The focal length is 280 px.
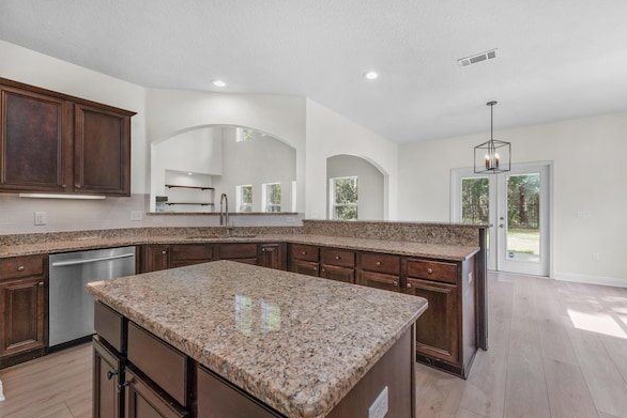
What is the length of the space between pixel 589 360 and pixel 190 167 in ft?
26.3

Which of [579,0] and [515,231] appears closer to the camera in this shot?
[579,0]

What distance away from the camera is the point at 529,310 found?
3.29 m

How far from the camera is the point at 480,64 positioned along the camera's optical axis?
2870mm

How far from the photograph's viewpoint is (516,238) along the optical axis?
16.8ft

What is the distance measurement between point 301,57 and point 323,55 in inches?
9.0

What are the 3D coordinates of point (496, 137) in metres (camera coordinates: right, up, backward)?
(3.49, 1.36, -5.27)

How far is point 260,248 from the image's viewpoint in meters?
3.19

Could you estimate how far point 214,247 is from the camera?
10.2 ft

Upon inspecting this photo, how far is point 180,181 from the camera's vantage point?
8093 mm

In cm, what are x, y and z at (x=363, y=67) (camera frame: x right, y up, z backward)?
(54, 153, -305)

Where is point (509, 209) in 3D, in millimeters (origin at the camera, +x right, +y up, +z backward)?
(3659, 4, -5156)

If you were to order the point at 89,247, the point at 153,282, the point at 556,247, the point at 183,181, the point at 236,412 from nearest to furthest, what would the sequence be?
the point at 236,412 < the point at 153,282 < the point at 89,247 < the point at 556,247 < the point at 183,181

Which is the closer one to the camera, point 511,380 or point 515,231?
point 511,380

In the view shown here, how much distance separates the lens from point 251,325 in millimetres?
792

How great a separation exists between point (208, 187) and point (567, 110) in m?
8.22

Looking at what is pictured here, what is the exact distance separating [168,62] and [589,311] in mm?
5424

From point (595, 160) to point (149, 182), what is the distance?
6555 millimetres

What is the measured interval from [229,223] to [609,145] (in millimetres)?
5825

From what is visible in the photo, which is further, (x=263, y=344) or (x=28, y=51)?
(x=28, y=51)

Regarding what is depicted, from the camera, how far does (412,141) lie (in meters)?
6.15

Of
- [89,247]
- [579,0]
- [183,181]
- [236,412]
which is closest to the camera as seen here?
[236,412]

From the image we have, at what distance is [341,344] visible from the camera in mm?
672
